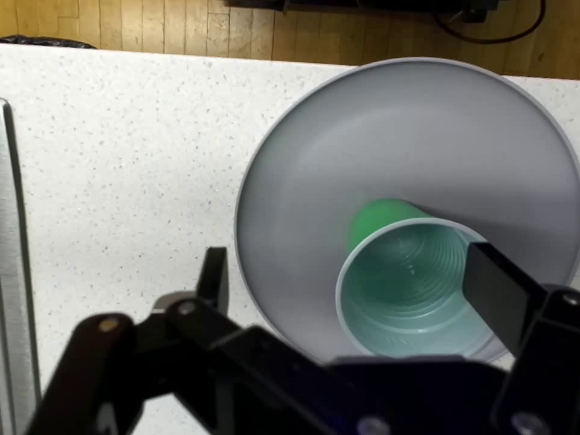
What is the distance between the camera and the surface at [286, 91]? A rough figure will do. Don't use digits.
thirty-four centimetres
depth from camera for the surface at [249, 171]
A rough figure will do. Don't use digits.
thirty-four centimetres
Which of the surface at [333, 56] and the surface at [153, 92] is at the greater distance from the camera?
the surface at [333, 56]
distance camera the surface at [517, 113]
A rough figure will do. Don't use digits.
thirty-three centimetres
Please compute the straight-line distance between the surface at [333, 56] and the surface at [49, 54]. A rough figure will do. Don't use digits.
ninety-two centimetres
